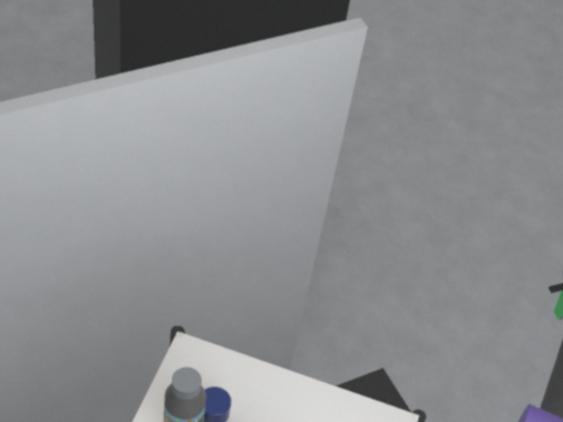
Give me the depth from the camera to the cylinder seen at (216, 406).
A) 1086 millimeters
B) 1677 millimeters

A

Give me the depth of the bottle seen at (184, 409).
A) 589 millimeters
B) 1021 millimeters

B

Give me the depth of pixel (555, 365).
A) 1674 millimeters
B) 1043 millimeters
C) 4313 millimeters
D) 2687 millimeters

B

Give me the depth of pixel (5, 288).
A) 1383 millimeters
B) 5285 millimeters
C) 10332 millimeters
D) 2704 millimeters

A

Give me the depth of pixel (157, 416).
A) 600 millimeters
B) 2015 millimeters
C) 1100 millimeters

C

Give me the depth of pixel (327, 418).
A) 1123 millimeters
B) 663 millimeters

A

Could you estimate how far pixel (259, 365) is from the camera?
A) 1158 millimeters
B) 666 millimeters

A

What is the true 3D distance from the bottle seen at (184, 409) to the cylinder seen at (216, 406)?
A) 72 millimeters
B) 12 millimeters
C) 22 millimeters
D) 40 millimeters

A

